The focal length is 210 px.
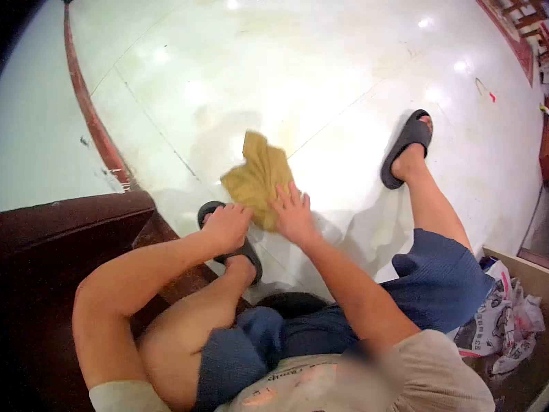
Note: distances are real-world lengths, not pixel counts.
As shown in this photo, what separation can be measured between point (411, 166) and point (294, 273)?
0.45 m

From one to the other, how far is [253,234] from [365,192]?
0.34m

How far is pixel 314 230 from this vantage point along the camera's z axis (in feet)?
1.55

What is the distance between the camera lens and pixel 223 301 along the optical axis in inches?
14.30

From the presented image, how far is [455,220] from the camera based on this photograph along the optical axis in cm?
31.3

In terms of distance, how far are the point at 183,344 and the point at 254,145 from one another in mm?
478

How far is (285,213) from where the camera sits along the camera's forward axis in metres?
0.52

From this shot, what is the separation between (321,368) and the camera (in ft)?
0.69

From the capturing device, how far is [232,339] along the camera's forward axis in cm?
28.5

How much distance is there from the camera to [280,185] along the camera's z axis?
1.811 feet

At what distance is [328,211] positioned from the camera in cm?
59.2

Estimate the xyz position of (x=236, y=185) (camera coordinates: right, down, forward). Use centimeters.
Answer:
(-10.1, -5.4, 55.0)

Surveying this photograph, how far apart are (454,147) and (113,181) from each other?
1.11 metres

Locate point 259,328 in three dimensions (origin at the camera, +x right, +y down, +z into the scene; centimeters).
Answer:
(-3.1, 21.7, 32.9)

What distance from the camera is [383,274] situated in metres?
0.59

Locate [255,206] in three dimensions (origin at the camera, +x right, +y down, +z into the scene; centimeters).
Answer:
(-5.1, 0.1, 55.3)
